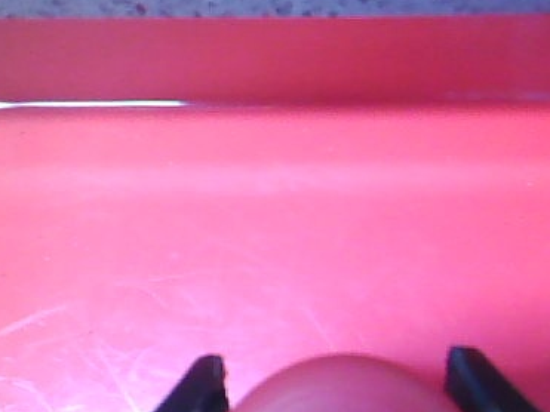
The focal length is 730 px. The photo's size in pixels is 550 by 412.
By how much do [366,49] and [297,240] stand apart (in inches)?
1.94

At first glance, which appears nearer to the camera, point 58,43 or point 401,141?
point 58,43

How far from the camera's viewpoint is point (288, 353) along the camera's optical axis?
171 millimetres

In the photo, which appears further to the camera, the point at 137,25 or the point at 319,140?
the point at 319,140

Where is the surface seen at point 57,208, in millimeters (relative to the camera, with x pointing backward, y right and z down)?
(-187, -54, 1)

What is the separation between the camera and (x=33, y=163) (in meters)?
0.191

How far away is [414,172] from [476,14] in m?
0.055

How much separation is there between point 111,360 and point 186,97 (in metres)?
0.067

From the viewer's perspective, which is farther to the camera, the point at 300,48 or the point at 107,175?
the point at 107,175

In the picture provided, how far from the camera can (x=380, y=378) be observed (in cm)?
9.0

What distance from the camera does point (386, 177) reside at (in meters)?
0.182

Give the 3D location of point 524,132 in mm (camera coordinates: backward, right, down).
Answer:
(-181, 63, -19)

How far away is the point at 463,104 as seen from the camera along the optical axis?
0.184 metres

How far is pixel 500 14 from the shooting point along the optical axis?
0.142 metres

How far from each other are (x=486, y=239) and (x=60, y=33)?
10.7 cm

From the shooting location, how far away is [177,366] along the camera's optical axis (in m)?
0.172

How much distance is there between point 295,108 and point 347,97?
1.4 centimetres

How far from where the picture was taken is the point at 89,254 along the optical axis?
182 mm

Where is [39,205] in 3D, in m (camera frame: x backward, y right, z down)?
(-0.187, -0.058, 0.000)

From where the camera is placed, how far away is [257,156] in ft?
0.611
